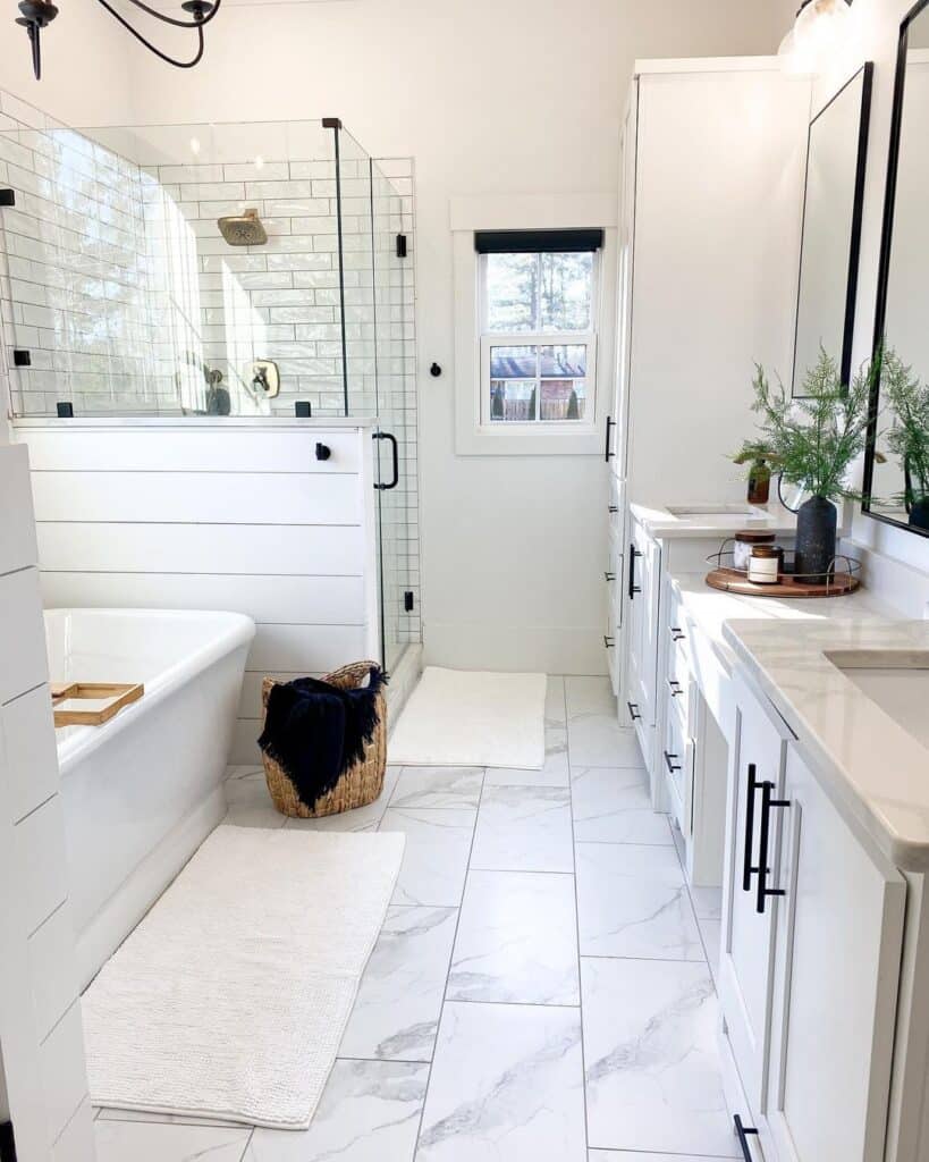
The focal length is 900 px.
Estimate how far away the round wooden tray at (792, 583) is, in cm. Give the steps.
Edges: (705, 581), (860, 586)
True size ≈ 38.5 cm
Size in pixels = √((860 - 705)² + (586 - 581)²) = 155 px
Distance from the camera = focal length · true size / size in pixels = 900 · 38.5 / 155 = 223.5 cm
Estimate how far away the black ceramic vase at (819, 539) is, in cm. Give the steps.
Edges: (818, 495), (814, 583)
True size ≈ 22.4 cm
Size in pixels = √((818 - 814)² + (583 - 495)²) = 88 px
Distance from the camera = focal length · true size / size in pixels = 900 · 22.4 / 88 = 229.1 cm
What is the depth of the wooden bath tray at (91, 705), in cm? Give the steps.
Edges: (51, 699), (143, 695)
True size ≈ 23.6 cm
Size in pixels = √((143 - 51)² + (699 - 695)²) = 92 px
Distance from the camera = focal length · true size / size in pixels = 900 · 23.6 / 92 = 230.9 cm
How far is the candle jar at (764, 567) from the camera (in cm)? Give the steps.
Edges: (764, 544), (764, 585)
True size ≈ 10.0 cm
Size in pixels = 585 - 544 = 41 px
Distance from the camera = focal length · true size / size in pixels = 900 · 10.0 / 41 = 219.5 cm
